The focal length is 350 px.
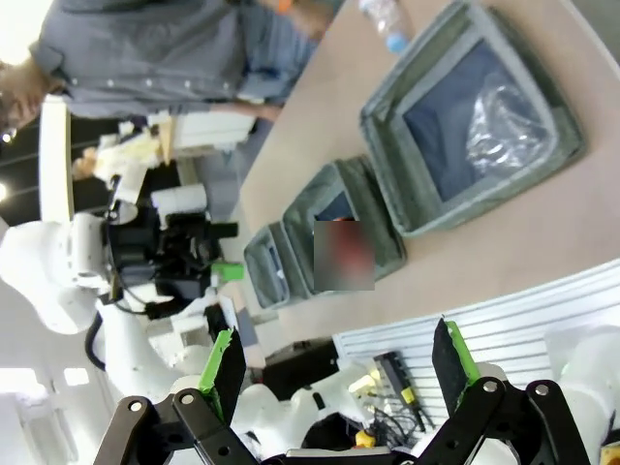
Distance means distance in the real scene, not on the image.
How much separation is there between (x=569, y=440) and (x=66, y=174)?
7171mm

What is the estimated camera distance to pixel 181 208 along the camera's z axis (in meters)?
5.39

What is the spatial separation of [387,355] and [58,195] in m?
6.57

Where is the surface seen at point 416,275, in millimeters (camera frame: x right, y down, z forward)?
(191, 59, 608)

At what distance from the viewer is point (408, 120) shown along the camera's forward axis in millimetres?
535

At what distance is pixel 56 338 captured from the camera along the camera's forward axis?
3.29 m

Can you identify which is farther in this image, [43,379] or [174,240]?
[43,379]

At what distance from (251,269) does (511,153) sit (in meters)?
0.92

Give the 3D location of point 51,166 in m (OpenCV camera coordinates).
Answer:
(-4.777, -1.415, 5.298)

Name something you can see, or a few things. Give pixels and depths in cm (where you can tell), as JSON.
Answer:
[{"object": "person", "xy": [166, 49]}, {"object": "cup", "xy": [504, 127], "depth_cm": 38.8}, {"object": "bottle", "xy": [387, 21], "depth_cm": 47.3}]

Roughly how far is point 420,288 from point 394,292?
7.6 centimetres

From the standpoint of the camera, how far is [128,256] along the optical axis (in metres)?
0.38

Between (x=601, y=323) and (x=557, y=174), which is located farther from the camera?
(x=601, y=323)

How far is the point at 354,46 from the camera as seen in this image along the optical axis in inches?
23.82

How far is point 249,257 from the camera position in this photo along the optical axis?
3.845 feet

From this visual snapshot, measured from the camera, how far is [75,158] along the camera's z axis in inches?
223.16

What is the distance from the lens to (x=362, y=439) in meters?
1.08

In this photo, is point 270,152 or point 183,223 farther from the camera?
point 270,152
